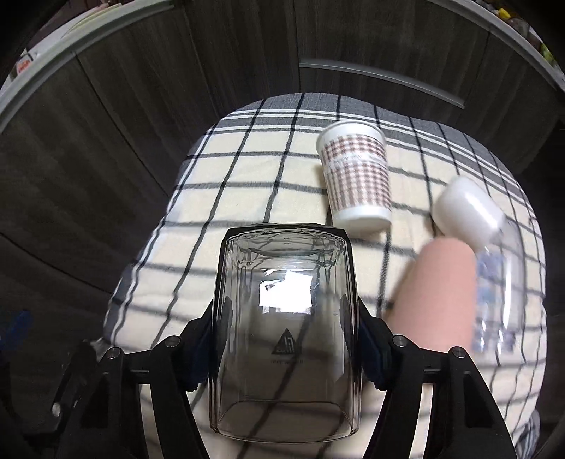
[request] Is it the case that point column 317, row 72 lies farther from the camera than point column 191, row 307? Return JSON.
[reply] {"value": true}
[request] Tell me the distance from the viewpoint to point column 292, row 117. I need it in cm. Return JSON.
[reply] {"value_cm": 28.7}
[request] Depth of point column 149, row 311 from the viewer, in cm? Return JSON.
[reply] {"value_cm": 17.9}
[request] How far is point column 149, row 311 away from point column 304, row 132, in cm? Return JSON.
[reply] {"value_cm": 28.6}
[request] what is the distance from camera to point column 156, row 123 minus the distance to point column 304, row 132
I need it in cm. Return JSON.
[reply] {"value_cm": 26.9}
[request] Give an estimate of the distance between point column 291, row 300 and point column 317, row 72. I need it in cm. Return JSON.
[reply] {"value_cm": 77.6}
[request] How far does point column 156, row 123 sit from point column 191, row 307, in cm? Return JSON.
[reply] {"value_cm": 66.2}
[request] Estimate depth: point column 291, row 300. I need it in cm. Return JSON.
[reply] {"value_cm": 8.5}
